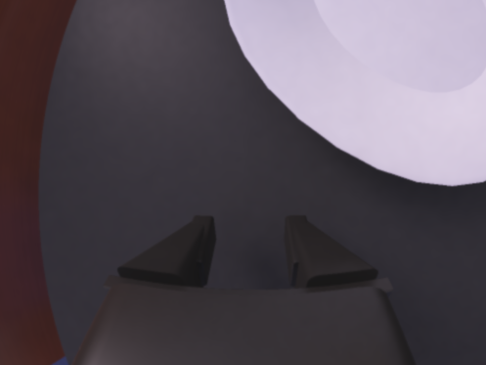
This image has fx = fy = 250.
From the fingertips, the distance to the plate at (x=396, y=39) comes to twelve centimetres.
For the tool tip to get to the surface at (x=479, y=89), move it thirteen centimetres to the right, seven centimetres up and one centimetre forward.
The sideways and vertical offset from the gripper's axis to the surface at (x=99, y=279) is eleven centimetres to the left and seven centimetres down.
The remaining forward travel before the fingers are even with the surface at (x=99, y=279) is one centimetre.
